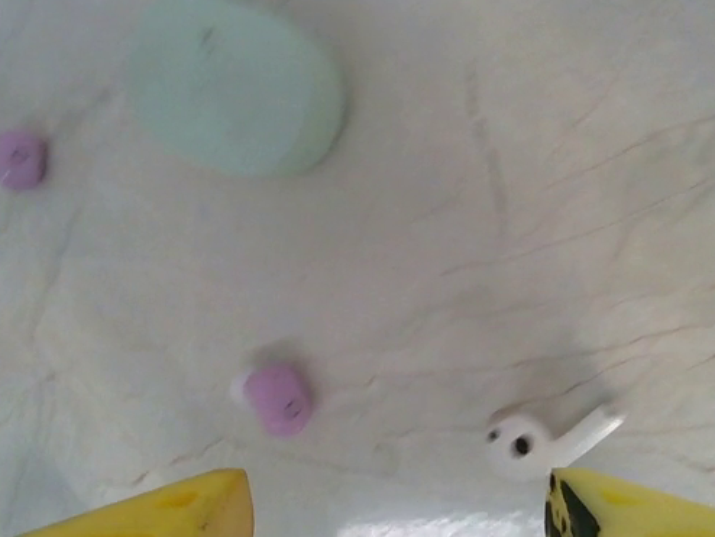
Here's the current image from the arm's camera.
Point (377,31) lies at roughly 14.8 cm from the camera.
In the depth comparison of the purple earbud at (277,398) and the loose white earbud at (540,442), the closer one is the loose white earbud.
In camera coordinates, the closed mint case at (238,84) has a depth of 13.8 cm.
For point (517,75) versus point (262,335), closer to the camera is point (517,75).
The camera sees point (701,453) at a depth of 12.4 cm.
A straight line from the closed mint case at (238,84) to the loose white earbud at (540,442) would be 11.3 cm long.
